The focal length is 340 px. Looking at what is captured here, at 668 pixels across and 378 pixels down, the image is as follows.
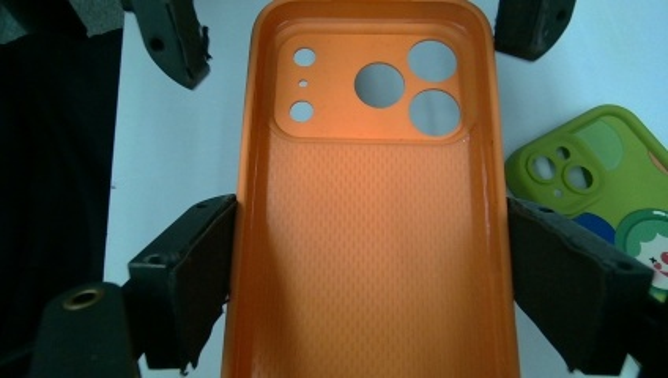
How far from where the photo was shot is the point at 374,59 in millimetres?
103

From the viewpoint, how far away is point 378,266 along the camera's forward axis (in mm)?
90

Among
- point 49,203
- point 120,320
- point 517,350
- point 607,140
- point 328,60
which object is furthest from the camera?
point 49,203

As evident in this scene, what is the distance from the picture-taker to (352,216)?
9.3cm

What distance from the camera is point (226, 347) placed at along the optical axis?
0.263 ft

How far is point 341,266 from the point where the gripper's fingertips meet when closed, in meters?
0.026

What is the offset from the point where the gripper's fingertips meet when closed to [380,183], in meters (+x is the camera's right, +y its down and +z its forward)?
(0.004, -0.010, -0.017)

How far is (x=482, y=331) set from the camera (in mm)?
86

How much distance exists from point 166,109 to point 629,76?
0.874 ft

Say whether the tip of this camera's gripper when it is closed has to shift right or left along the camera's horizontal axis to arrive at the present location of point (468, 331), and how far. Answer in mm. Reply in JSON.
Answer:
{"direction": "right", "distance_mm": 25}

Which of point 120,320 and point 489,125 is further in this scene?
point 489,125

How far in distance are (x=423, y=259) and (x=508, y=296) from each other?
2.2 centimetres

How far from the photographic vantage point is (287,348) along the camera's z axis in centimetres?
8.5

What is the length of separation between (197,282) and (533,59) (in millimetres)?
108

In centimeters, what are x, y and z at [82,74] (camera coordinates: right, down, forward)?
(-19.2, -8.8, 25.9)

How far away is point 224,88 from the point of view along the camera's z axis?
193mm

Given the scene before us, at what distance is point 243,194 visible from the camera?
0.087 metres

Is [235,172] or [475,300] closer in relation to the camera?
[475,300]

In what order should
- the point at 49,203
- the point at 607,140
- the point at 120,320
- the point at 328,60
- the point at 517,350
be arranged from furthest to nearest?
the point at 49,203 → the point at 607,140 → the point at 328,60 → the point at 517,350 → the point at 120,320

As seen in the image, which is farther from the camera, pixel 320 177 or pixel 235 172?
pixel 235 172

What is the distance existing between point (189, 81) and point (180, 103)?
0.112 m

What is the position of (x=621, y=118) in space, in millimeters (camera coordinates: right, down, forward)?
(151, -37, 177)

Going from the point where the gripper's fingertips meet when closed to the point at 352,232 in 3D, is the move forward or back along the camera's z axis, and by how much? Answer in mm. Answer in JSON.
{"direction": "back", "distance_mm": 20}

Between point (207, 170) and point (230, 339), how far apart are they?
0.116 meters

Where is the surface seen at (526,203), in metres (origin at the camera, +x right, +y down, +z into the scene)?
(0.048, 0.003, 0.085)

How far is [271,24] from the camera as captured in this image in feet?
0.333

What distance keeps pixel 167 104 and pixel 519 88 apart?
0.199 m
